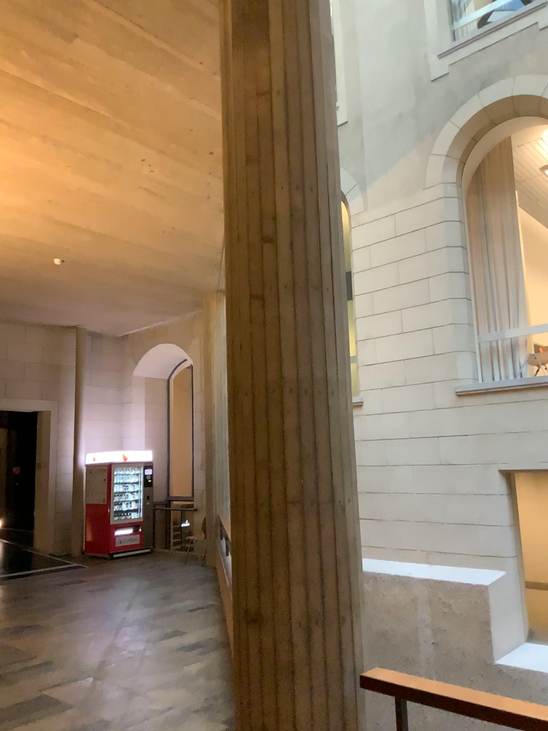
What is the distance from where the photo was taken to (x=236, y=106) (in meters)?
2.68

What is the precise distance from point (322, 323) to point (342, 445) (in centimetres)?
50

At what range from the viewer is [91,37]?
4.32 metres

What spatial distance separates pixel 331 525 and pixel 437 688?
25.0 inches

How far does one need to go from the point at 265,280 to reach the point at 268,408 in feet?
1.74

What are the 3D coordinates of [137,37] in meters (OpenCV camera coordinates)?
(-0.99, -2.33, 4.41)

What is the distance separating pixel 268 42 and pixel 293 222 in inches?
33.0

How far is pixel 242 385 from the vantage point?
8.03ft

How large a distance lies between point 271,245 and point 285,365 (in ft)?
1.67

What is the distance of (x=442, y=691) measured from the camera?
1996 mm

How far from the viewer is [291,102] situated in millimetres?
2625

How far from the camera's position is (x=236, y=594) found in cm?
239

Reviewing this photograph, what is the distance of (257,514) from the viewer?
2383 mm

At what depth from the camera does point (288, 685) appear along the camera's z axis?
221 cm

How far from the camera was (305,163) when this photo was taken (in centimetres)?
260

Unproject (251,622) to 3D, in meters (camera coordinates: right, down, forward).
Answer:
(-0.08, 1.02, 2.33)

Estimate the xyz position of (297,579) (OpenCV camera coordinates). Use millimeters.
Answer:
(90, 829, 2268)
